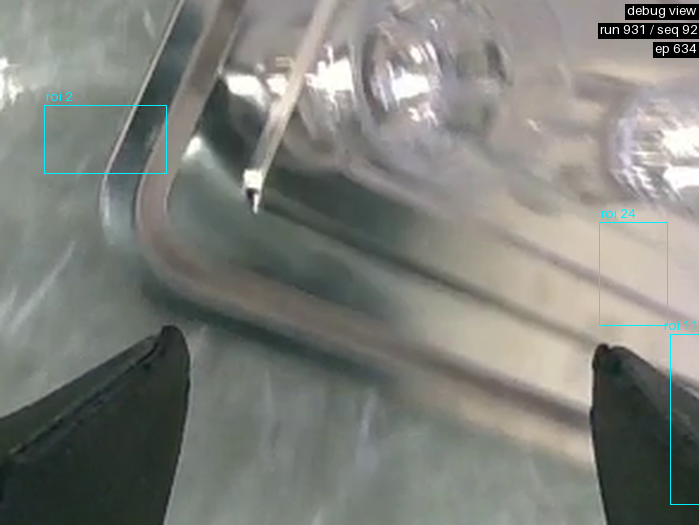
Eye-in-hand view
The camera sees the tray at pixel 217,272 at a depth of 299 mm.
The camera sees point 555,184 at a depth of 334 mm.
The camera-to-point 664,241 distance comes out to 352 mm.
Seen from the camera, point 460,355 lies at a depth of 330 mm.
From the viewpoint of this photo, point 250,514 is 315 mm away.
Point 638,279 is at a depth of 350 mm.
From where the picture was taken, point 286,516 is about 319 mm away.
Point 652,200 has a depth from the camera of 348 mm.
